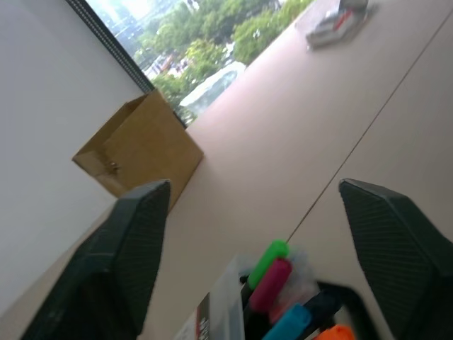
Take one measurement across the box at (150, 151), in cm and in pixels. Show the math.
True size ~ 15.2 cm
Opposite edges: (111, 193), (179, 121)
Size in pixels = sqrt((179 - 111)**2 + (193 - 121)**2) = 99 px
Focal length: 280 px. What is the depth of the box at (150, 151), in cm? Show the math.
Distance = focal length * true size / size in pixels = 280 * 15.2 / 99 = 43.0 cm
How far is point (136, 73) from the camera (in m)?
0.730
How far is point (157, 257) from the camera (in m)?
0.083
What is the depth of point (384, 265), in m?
0.075
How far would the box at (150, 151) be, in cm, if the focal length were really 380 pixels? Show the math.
Distance = focal length * true size / size in pixels = 380 * 15.2 / 99 = 58.3 cm
